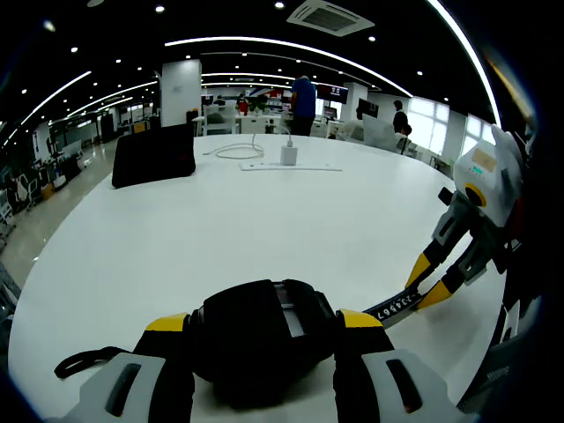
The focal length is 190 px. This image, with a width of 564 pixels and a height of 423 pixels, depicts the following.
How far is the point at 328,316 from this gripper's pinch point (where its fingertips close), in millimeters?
40

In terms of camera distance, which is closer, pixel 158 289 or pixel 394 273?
pixel 158 289

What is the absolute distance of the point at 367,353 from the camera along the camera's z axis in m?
0.057

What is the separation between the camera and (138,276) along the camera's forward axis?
0.169 metres

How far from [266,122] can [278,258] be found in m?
3.333

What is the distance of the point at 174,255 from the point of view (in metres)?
0.204

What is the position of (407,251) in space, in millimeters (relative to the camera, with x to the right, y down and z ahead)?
(210, 44, 234)

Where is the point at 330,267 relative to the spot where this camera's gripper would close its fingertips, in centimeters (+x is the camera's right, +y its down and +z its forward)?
(6.3, -0.7, 9.2)

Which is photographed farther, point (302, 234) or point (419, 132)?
point (419, 132)

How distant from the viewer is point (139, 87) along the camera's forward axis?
350.2cm

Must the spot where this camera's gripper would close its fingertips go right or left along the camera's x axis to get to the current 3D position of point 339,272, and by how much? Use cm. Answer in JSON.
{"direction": "right", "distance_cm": 7.4}

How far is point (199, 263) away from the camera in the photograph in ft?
0.651

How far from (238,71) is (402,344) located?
265.80 inches

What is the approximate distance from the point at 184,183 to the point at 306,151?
48.4 cm

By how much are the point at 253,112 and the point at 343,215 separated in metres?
3.527

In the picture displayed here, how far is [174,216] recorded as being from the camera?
0.268 m

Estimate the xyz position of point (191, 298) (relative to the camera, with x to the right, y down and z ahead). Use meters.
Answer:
(-0.079, 0.073, 0.161)

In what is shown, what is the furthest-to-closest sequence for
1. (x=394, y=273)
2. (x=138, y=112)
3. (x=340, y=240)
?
(x=138, y=112) > (x=340, y=240) > (x=394, y=273)

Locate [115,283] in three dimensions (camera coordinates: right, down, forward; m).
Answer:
(-0.181, 0.070, 0.153)

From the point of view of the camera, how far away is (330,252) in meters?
0.228

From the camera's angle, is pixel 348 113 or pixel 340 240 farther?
pixel 348 113

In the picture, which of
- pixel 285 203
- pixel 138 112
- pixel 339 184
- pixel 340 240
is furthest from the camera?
pixel 138 112

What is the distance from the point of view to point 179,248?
0.701 ft

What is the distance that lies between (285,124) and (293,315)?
3.461m

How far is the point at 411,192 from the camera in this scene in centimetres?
45.6

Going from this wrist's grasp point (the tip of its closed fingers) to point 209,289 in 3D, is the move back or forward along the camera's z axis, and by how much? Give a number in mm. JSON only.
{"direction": "forward", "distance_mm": 56}

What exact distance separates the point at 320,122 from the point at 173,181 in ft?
11.937
